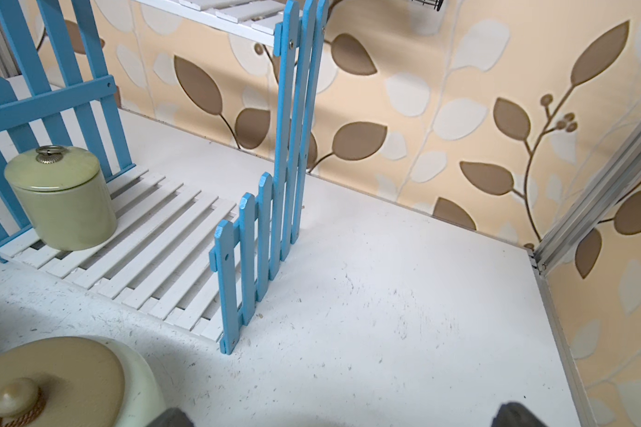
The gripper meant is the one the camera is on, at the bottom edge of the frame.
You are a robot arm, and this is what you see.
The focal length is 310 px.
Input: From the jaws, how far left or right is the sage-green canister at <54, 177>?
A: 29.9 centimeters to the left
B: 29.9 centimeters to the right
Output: A
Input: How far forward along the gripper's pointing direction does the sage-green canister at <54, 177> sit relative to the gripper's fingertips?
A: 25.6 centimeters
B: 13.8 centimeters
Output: A
